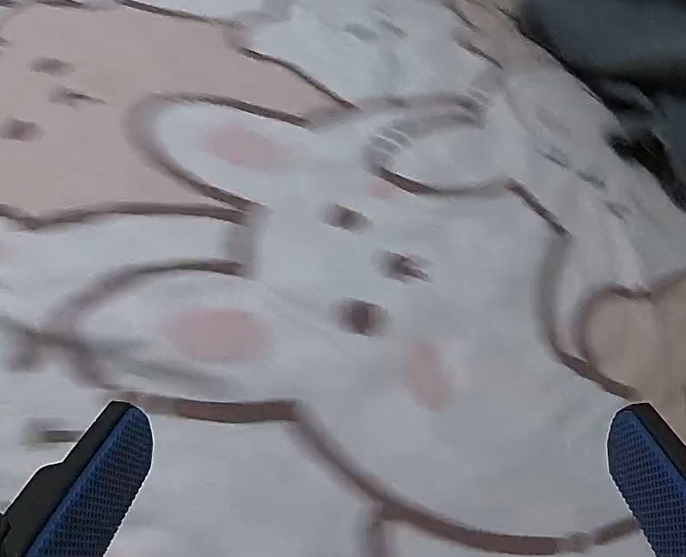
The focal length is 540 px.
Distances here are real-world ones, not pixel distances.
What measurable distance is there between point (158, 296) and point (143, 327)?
23 mm

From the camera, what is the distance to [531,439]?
302 mm

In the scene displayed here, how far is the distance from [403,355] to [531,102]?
1.103ft

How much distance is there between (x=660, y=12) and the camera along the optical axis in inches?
18.60

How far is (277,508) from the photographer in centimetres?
25.5

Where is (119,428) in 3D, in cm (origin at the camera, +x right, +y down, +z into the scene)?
(-4.7, 3.1, 10.3)

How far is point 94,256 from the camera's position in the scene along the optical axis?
31.9 centimetres

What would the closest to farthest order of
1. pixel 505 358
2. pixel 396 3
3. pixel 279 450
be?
pixel 279 450 → pixel 505 358 → pixel 396 3

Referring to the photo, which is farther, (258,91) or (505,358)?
(258,91)

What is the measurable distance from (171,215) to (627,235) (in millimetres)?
373

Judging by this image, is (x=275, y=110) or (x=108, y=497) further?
(x=275, y=110)

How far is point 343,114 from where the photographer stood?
0.45 m

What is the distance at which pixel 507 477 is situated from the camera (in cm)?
28.6

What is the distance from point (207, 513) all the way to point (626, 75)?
56.1 cm

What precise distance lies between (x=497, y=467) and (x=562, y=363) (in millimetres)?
92

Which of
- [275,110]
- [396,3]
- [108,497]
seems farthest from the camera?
[396,3]

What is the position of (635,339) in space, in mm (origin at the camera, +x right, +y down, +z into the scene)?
(217, 48, 362)

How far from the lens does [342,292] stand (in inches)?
13.48

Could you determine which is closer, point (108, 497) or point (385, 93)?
point (108, 497)

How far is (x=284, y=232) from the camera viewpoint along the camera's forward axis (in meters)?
0.36

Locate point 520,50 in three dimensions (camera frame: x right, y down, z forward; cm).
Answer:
(20.8, -26.9, 57.7)

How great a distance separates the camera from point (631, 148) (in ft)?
1.67

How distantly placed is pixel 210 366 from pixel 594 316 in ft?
0.88
